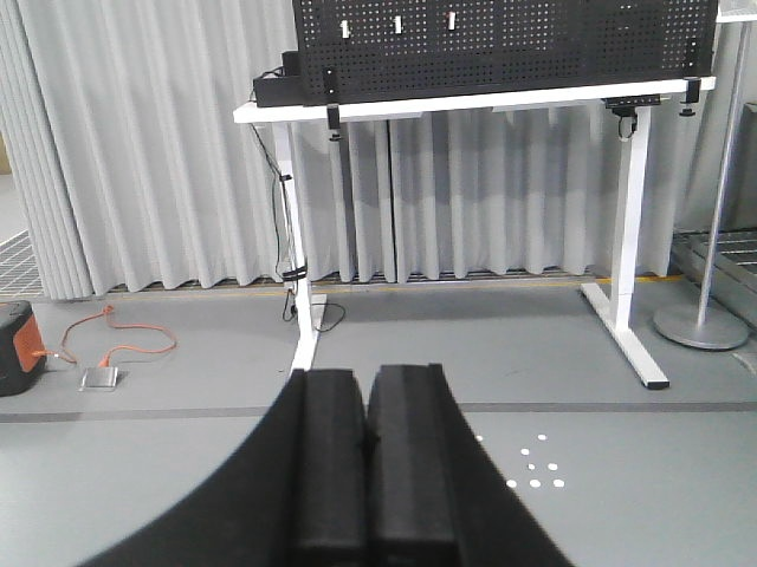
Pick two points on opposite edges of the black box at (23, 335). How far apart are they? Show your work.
Physical size ≈ 29.3 cm
Opposite edges: (23, 300), (23, 392)
Size in the image = 392 - 300 = 92 px
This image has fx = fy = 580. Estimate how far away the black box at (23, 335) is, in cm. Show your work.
Distance = focal length * physical size / size in the image = 580 * 29.3 / 92 = 184.7 cm
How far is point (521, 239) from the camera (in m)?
2.360
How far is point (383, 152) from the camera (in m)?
2.191
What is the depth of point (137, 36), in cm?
214.0
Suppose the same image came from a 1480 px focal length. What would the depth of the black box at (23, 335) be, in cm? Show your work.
Distance = focal length * physical size / size in the image = 1480 * 29.3 / 92 = 471.3 cm
